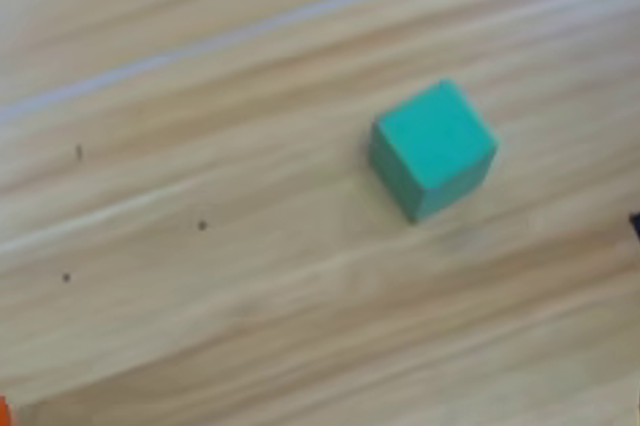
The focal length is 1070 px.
the green cube, width
A rough figure will do.
Best guess: 5 centimeters.
Camera-to-green cube range? A rough figure will do.
I'd say 46 centimeters.
